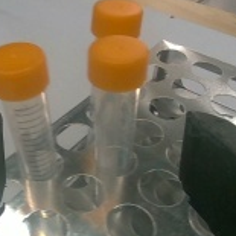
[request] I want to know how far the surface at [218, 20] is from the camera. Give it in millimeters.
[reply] 472
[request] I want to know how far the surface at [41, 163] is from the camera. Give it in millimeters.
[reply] 134
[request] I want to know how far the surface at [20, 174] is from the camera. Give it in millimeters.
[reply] 140
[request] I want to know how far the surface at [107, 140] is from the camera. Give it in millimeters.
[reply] 138
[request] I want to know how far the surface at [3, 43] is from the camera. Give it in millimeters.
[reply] 350
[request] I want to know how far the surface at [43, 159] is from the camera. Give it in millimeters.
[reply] 133
